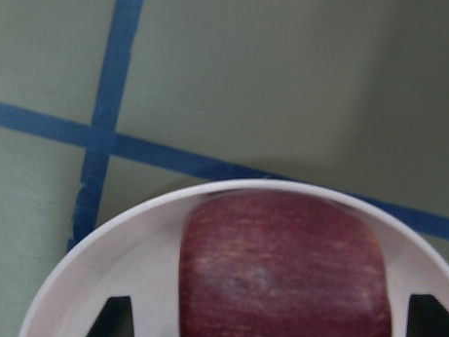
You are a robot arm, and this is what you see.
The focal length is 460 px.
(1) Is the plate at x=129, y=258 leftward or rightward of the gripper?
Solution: That's left.
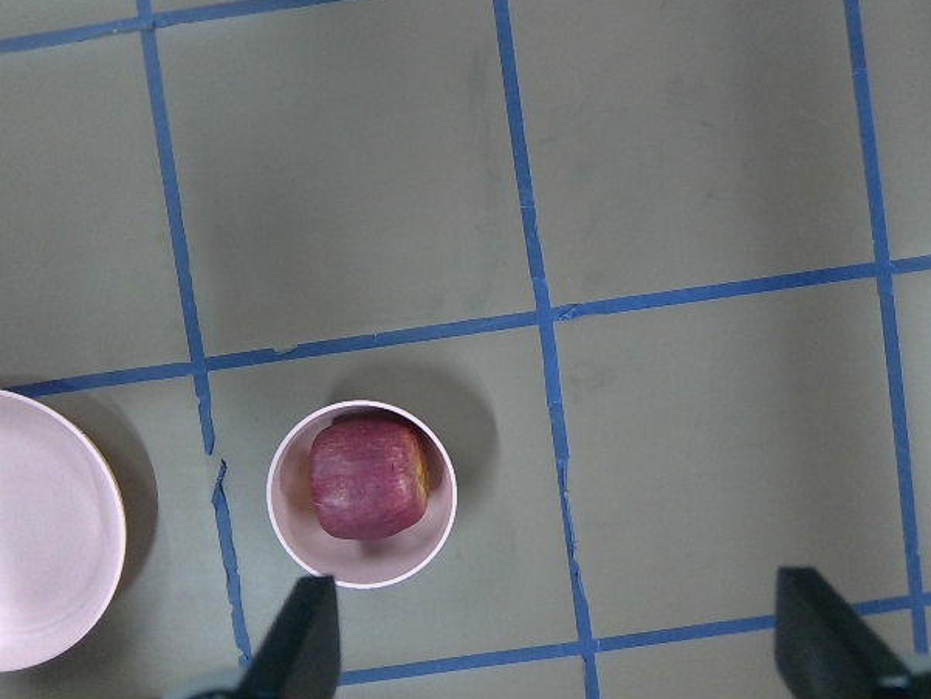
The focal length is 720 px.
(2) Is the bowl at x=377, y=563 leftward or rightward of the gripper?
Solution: That's left.
